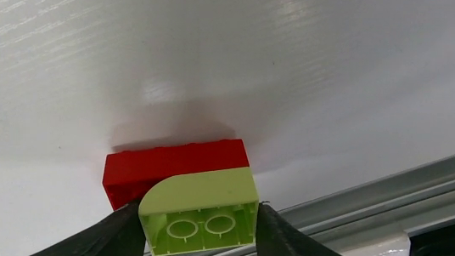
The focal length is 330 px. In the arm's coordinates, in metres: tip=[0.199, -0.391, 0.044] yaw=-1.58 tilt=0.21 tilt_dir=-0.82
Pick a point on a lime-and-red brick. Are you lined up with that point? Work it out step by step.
Lime-and-red brick: at (200, 210)
Going straight down, the gripper lands at: (199, 207)
Error right in the image ≈ 0.000 m
Error up in the image ≈ 0.009 m
Image right, in the arm's axes = (cos(yaw), sin(yaw)) = (cos(-1.58), sin(-1.58)) = (-0.009, -1.000)
Image up, in the arm's axes = (-sin(yaw), cos(yaw)) = (1.000, -0.009)
Move = error right × image right + error up × image up = 0.000 × (-0.009, -1.000) + 0.009 × (1.000, -0.009) = (0.009, 0.000) m
Goal = tip + move = (0.199, -0.391) + (0.009, 0.000) = (0.208, -0.391) m
Length of the move = √(0.009² + 0.000²) = 0.009 m
Lined up (within 0.02 m)? 0.009 < 0.02, so yes
